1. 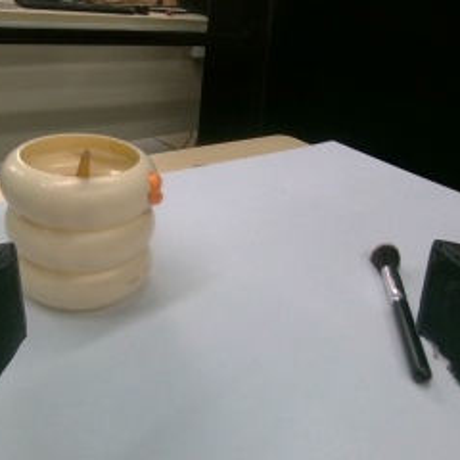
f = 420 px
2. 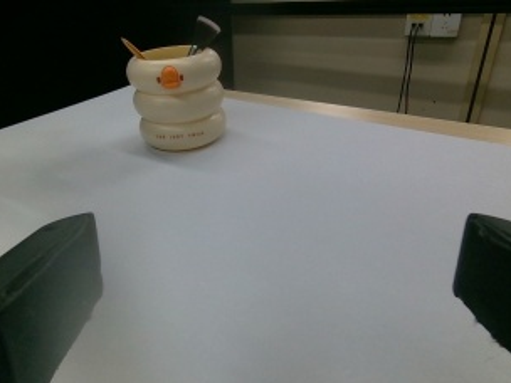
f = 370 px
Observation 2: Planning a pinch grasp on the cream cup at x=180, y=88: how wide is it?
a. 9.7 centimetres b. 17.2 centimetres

a. 9.7 centimetres

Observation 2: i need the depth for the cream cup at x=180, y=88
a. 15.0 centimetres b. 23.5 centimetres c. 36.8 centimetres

c. 36.8 centimetres

